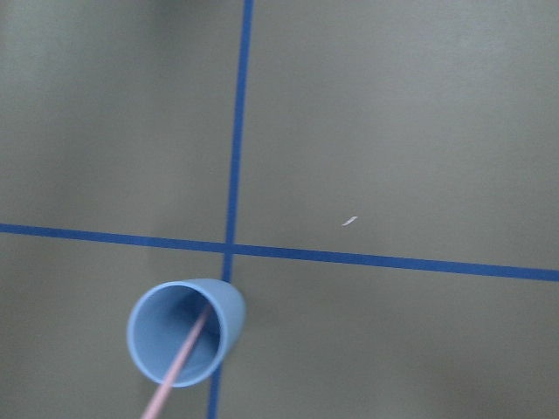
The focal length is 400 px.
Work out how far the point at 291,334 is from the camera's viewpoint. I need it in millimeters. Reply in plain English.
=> The camera sees the point at 291,334 at a depth of 398mm.
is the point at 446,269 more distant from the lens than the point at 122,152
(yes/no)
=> no
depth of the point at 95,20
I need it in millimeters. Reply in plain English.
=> The point at 95,20 lies at roughly 451mm from the camera.
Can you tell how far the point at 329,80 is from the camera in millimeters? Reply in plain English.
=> Along the camera's viewing axis, the point at 329,80 is 404mm out.
